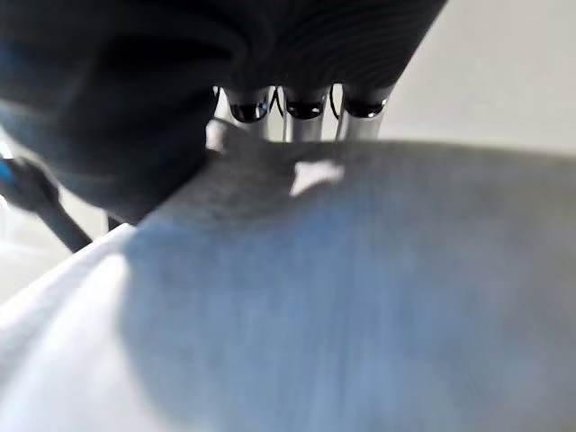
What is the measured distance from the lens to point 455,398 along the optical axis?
6.1 cm

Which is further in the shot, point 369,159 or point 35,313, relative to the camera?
point 369,159

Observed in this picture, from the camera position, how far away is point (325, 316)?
0.07m

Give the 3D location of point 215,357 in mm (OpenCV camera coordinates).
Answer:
(-14, 30, 67)

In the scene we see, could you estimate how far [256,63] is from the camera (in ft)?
0.23

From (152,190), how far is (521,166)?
0.13 m

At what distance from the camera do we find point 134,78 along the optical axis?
0.170ft

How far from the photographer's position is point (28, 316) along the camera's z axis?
0.08 metres

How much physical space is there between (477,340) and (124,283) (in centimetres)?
9.0

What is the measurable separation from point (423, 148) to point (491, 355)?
0.08 meters

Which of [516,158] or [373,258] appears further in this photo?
[516,158]

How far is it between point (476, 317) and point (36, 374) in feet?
0.35

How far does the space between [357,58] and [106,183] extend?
72 mm

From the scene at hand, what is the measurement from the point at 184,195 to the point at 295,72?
2.03 inches

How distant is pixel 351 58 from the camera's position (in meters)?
0.07

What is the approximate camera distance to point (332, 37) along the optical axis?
66mm

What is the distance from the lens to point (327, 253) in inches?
3.22

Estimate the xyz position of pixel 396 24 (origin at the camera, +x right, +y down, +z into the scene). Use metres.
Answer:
(0.028, -0.046, 0.064)

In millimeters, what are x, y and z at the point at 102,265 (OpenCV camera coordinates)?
(-50, 10, 83)

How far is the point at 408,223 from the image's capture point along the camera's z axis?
0.09 m
